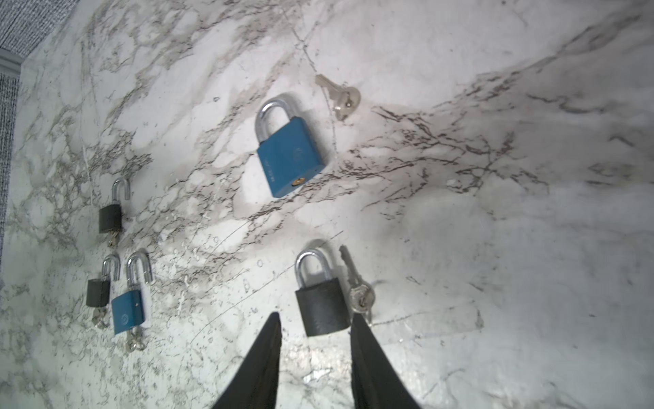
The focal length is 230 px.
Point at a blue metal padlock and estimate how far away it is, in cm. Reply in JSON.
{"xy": [291, 162], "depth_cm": 15.9}
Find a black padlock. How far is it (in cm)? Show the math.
Location: (321, 300)
Opposite edges: (296, 296), (340, 285)
Size in pixels = √((340 − 296)² + (296 − 285)²) = 45 px
Real size ≈ 3.1 cm
Distance from the camera = focal length × real size / size in pixels = 230 × 3.1 / 45 = 15.8 cm
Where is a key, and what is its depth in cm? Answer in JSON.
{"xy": [346, 95], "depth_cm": 15.5}
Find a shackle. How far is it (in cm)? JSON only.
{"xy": [280, 101], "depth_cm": 17.5}
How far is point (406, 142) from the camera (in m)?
0.142
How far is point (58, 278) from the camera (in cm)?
35.1
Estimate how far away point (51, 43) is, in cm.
46.2
